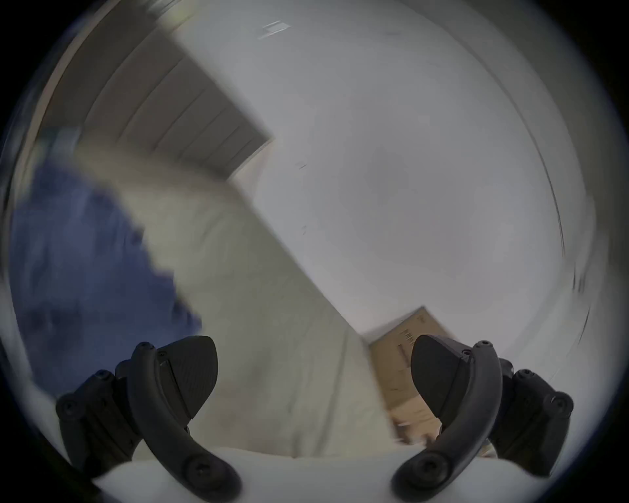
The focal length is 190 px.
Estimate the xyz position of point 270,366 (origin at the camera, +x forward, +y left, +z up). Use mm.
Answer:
(398, 111, -284)

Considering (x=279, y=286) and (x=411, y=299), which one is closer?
(x=279, y=286)

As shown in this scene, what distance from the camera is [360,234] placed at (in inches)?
43.24

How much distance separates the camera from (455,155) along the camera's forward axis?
3.025 ft

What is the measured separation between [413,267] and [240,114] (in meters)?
1.273

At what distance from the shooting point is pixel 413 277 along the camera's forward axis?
1110 mm

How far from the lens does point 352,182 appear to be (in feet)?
3.447

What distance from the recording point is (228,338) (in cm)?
36.4

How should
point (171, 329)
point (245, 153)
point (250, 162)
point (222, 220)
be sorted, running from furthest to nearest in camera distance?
point (250, 162)
point (245, 153)
point (222, 220)
point (171, 329)

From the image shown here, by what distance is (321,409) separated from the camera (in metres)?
0.401

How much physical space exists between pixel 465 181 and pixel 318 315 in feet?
4.243

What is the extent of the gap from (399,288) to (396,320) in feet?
0.775

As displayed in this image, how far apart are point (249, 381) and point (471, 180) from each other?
1.580m

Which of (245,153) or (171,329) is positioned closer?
(171,329)

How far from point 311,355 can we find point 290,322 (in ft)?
0.456

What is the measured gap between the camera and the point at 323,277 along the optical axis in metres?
1.162

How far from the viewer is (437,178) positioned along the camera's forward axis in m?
0.978

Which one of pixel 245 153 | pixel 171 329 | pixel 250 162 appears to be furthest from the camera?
pixel 250 162

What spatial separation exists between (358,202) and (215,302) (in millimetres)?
937

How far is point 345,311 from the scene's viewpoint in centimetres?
118.8

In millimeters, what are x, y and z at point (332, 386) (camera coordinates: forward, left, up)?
(524, -59, -453)

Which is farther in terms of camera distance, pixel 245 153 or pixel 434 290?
pixel 434 290

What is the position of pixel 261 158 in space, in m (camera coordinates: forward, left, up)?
(1.070, 0.339, 0.606)
